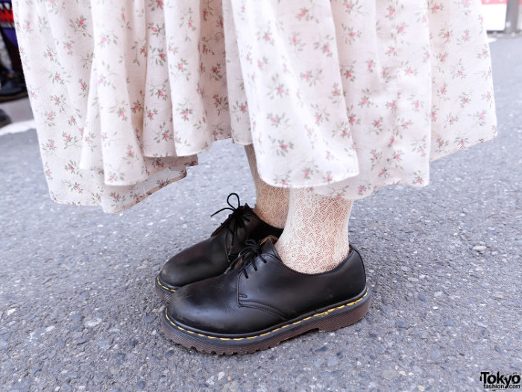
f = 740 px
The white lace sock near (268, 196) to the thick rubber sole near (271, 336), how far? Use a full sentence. The actual distance between the white lace sock near (268, 196) and the thick rubber sole near (271, 336) is close to 8.5 inches.
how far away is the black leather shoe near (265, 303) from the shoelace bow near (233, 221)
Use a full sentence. The black leather shoe near (265, 303) lies at a distance from the shoelace bow near (233, 221) of about 6.5 inches.
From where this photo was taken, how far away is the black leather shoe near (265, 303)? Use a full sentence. The camera's distance to the black leather shoe near (265, 303) comes out to 36.6 inches.
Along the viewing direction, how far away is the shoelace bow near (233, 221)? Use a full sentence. In this image, the depth of the shoelace bow near (233, 221) is roughly 41.5 inches.
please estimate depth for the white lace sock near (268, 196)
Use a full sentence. The camera sees the white lace sock near (268, 196) at a depth of 41.6 inches.
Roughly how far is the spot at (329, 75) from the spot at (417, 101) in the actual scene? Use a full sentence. Going straight from the spot at (329, 75) to the spot at (417, 101) covers 4.6 inches.
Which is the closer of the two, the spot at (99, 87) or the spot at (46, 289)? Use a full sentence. Of the spot at (46, 289) and the spot at (99, 87), the one nearer the lens is the spot at (99, 87).
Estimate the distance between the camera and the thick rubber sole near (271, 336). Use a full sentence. The thick rubber sole near (271, 336) sits 36.6 inches from the camera.
